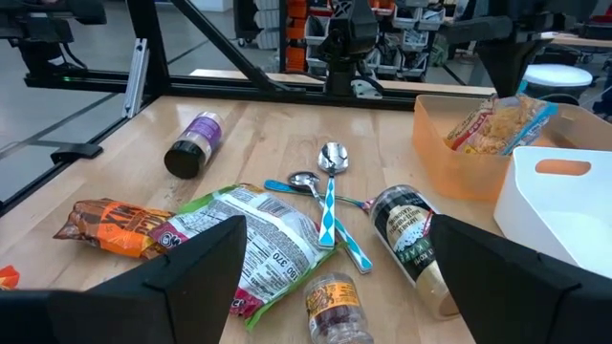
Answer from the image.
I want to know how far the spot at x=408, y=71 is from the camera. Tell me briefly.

I'd say 2.11 metres.

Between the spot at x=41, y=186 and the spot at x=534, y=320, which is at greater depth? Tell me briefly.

It would be the spot at x=41, y=186.

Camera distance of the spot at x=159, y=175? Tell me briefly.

Estimated at 0.40 metres.

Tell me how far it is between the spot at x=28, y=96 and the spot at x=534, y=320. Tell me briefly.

It comes to 3.67 metres.

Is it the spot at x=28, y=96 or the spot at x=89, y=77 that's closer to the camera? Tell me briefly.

Going with the spot at x=89, y=77.

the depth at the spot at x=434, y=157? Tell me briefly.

Around 0.39 metres.

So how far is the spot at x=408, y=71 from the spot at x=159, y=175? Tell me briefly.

It's about 2.05 metres.

